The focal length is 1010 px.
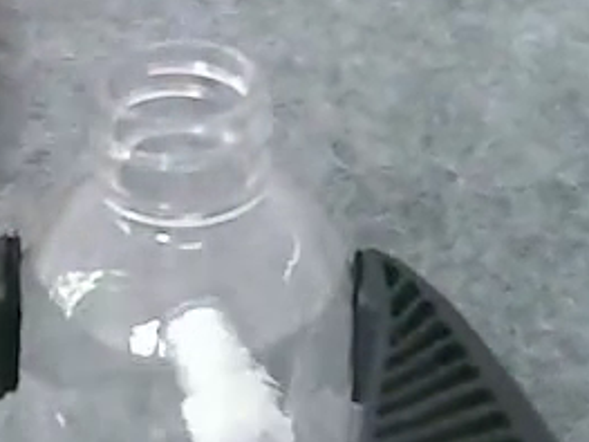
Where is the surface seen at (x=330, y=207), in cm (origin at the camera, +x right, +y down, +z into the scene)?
(1.0, -0.4, 29.2)

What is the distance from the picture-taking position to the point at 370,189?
296mm

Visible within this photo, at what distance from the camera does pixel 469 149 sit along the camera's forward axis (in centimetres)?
30.6

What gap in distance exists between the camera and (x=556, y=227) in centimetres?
29.6

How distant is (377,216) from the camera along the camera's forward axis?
29.2 centimetres

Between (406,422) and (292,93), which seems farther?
(292,93)

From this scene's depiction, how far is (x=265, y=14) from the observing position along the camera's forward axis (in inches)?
12.67

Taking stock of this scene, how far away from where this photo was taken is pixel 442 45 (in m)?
0.322

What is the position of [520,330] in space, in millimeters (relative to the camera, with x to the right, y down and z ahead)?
(59, 28, 281)

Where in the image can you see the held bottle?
(180, 137)

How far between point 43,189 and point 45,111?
0.027m

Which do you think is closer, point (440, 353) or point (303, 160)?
point (440, 353)

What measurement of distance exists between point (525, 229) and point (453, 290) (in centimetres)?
2.9

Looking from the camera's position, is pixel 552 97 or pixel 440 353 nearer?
pixel 440 353

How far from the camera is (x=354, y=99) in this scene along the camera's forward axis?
310 mm

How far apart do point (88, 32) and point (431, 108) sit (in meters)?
0.110

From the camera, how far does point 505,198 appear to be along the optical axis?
30.0cm

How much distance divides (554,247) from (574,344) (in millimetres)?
28
